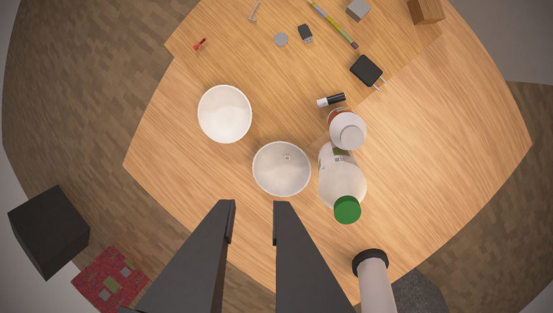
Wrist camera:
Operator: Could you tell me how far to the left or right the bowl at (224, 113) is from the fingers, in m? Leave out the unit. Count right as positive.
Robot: -0.088
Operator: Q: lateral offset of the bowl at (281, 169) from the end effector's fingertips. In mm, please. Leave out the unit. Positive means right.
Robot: 21
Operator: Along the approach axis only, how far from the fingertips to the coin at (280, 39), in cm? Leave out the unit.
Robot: 33.5
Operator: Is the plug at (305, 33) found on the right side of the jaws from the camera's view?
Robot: Yes
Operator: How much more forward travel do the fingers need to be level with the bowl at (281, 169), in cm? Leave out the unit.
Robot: 24.5
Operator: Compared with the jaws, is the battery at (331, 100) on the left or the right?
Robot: right
